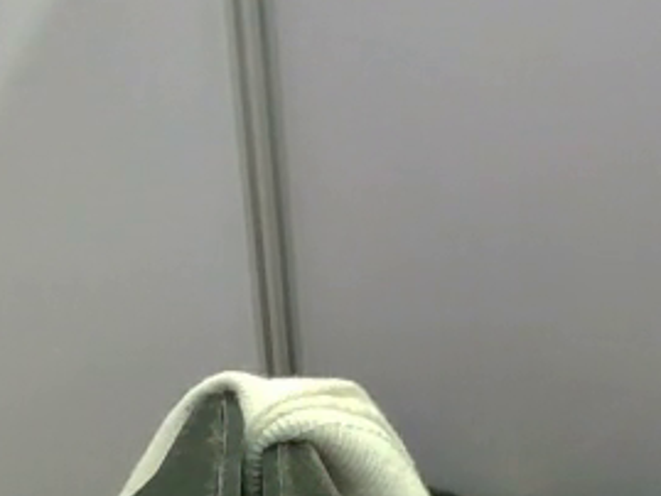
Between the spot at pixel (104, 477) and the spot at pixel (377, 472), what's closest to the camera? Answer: spot at pixel (377, 472)
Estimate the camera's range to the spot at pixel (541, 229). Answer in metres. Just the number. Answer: 0.741
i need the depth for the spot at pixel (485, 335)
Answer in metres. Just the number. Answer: 0.788
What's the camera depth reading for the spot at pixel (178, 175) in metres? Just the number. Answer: 0.802
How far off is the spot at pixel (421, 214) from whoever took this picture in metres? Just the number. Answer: 0.796
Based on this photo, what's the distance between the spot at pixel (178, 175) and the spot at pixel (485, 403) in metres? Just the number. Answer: 0.319
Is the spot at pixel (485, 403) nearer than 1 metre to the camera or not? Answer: yes
